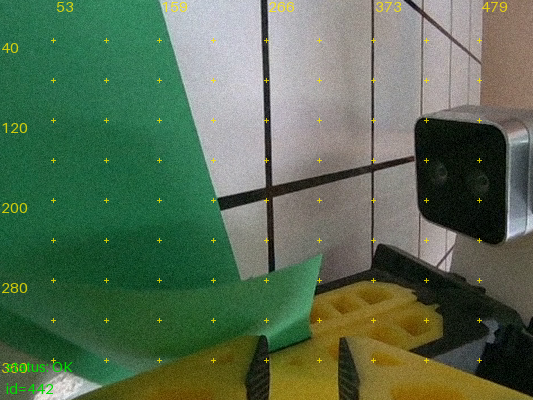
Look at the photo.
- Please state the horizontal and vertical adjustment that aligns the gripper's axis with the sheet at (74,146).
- Left 4.6 centimeters, up 4.2 centimeters
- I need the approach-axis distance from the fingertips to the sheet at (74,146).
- ~1.4 centimeters
